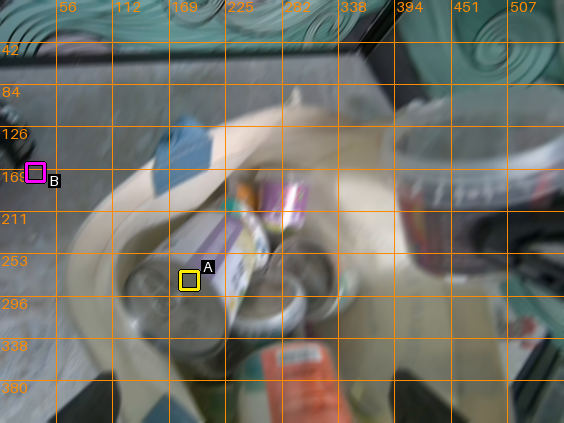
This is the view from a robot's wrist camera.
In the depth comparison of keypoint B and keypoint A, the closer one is keypoint A.
